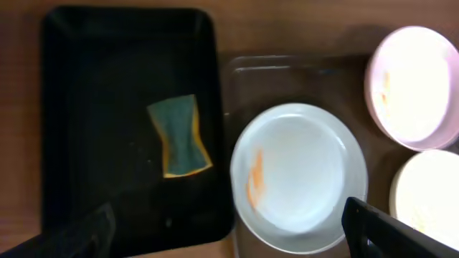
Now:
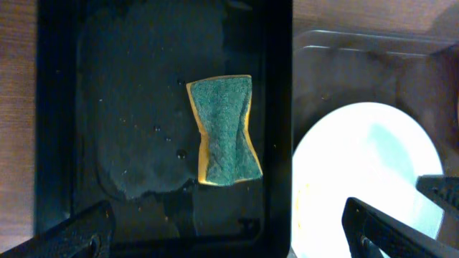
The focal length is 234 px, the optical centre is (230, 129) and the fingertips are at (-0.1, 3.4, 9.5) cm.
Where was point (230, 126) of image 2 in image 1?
[181, 132]
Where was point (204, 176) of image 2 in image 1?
[168, 172]
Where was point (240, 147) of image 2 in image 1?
[191, 147]
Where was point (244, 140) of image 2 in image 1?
[193, 141]
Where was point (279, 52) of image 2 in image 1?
[211, 76]
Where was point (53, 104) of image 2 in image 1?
[53, 132]
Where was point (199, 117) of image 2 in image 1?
[159, 129]
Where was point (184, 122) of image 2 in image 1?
[151, 136]
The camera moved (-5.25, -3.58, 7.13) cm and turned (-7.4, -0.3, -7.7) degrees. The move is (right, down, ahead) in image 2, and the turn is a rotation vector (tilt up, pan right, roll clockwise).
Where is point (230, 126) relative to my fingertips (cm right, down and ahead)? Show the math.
In image 1: (181, 132)
Lens distortion: small
Corrected for the turn = (181, 132) rotated by (7.4, 0.3, 7.7) degrees = (184, 95)
Disparity in x = 184 − 230 = -46 px
Pixels from centre = 184 − 230 = -46 px
Depth = (focal length × move right − pixels from centre × move ahead) ÷ disparity = (234 × (-5.25) − (-46) × 7.13) ÷ (-46) = (-1228.5 − (-327.98)) ÷ (-46) = -900.52 ÷ (-46) = 19.6 cm
Right of the camera = (x − centre x) × depth ÷ focal length = (230 − 230) × 19.6 ÷ 234 = 0.0 cm
Down from the camera = (y − centre y) × depth ÷ focal length = (126 − 129) × 19.6 ÷ 234 = -0.3 cm
Offset = (right, down, depth) − fingertips = (0.0, -0.3, 19.6) − (-0.1, 3.4, 9.5) = (0.1, -3.7, 10.1) cm
Between the fingers? no
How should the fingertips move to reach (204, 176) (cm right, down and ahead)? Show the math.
In image 1: (168, 172)
Lens distortion: small
Corrected for the turn = (168, 172) rotated by (7.4, 0.3, 7.7) degrees = (167, 133)
Disparity in y = 133 − 176 = -43 px
Pixels from centre = 133 − 129 = 4 px
Depth = (focal length × move down − pixels from centre × move ahead) ÷ disparity = (234 × (-3.58) − 4 × 7.13) ÷ (-43) = (-837.72 − 28.52) ÷ (-43) = -866.24 ÷ (-43) = 20.1 cm
Right of the camera = (x − centre x) × depth ÷ focal length = (204 − 230) × 20.1 ÷ 234 = -2.2 cm
Down from the camera = (y − centre y) × depth ÷ focal length = (176 − 129) × 20.1 ÷ 234 = 4.0 cm
Offset = (right, down, depth) − fingertips = (-2.2, 4.0, 20.1) − (-0.1, 3.4, 9.5) = (-2.1, 0.6, 10.6) cm
Between the fingers? no
